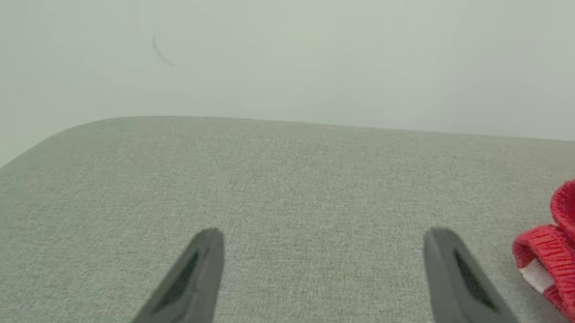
dist the spot at (530, 79) to the spot at (469, 167) (cm):
28.1
nearer item, the spot at (256, 205) vs the spot at (530, 79):
spot at (256, 205)
the spot at (497, 242) or the spot at (251, 69) farther away:
spot at (251, 69)
the spot at (469, 167) distance to camera (cm):
37.0
